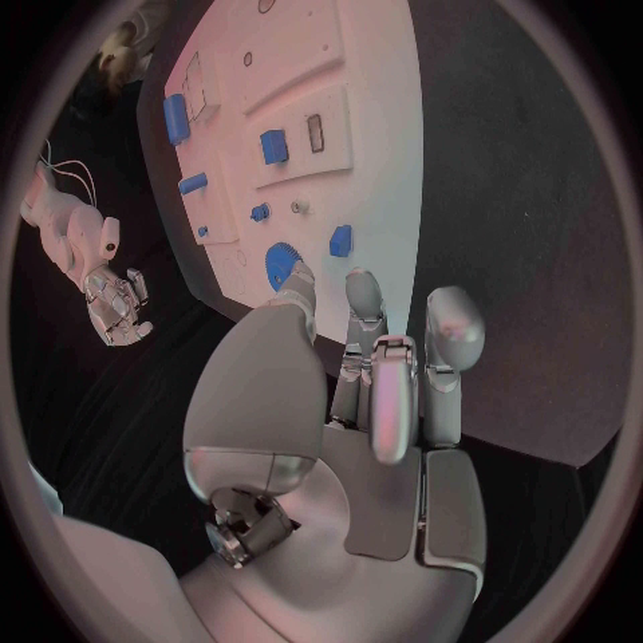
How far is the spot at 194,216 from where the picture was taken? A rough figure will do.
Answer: Around 0.26 m
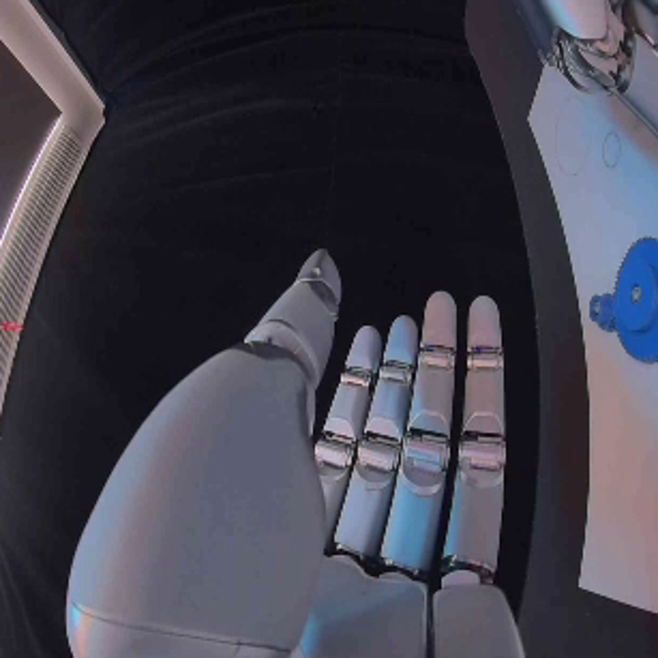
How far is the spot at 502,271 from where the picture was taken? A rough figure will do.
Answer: Around 0.64 m
